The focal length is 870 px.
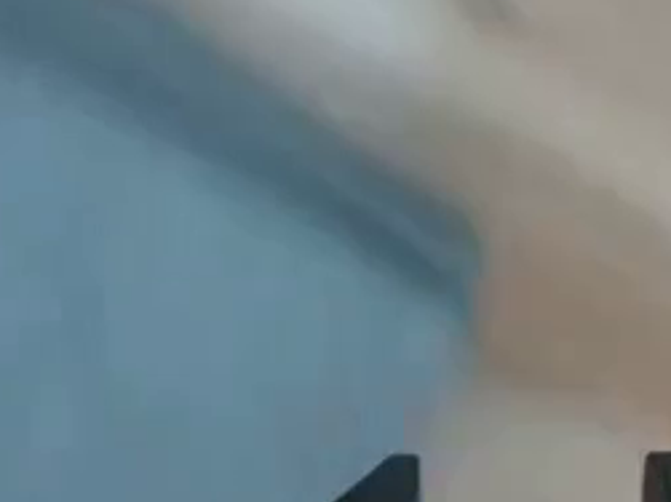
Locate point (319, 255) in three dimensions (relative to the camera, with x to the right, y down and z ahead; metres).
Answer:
(-0.002, 0.001, 0.148)

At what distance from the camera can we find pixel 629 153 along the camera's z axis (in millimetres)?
169

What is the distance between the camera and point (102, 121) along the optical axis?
0.151m

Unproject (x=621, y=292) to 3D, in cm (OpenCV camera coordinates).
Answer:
(5.8, 0.8, 16.9)

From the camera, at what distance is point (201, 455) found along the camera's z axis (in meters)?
0.150

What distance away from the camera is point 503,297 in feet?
0.553

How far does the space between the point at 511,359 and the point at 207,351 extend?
5.9cm

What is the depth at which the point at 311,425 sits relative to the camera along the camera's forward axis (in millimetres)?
148

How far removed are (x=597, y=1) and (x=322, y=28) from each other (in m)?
0.054

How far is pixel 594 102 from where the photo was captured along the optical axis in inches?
6.65

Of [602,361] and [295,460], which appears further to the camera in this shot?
[602,361]

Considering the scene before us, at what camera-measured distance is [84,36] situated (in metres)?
0.154

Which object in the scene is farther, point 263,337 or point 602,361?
point 602,361

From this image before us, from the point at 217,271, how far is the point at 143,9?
0.048m

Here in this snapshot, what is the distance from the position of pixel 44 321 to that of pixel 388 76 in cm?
7.6

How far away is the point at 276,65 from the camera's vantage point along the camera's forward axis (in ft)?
0.548

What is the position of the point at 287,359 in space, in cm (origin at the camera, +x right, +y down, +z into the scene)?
(-0.8, 1.9, 14.9)

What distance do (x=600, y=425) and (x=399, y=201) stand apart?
0.062 m

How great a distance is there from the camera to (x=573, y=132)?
16.9 cm

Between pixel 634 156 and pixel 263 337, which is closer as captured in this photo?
pixel 263 337
